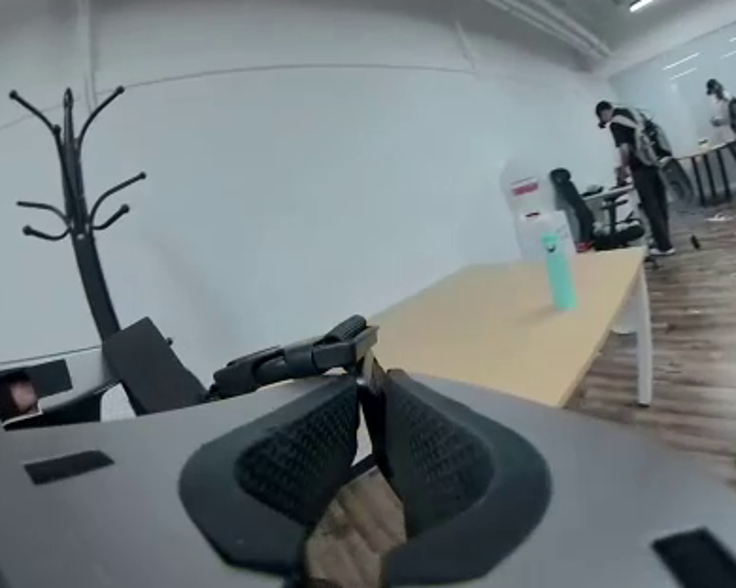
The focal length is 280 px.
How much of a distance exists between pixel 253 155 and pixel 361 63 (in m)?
1.165

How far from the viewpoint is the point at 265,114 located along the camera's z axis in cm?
132.9

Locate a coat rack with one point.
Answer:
(83, 208)

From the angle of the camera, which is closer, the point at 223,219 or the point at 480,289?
the point at 223,219

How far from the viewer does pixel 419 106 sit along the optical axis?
1.898 metres

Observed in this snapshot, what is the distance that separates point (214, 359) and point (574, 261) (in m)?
1.798

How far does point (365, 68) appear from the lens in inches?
65.77

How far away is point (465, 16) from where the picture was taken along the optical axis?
2.395 meters

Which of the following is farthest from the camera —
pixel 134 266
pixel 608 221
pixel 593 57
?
pixel 593 57

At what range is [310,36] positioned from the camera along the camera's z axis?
1.458 metres

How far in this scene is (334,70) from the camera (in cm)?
155.2

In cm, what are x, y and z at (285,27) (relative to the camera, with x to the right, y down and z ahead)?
(-57.7, -177.1, 137.2)

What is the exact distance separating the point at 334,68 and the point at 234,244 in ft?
4.538

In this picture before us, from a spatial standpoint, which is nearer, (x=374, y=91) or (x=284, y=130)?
(x=284, y=130)

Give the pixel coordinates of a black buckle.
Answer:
(295, 357)

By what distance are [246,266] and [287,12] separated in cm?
184.0

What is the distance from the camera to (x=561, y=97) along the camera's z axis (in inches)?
135.98

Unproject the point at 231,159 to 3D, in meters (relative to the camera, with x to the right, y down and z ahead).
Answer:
(-0.698, -0.653, 1.248)

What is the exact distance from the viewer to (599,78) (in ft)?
12.823
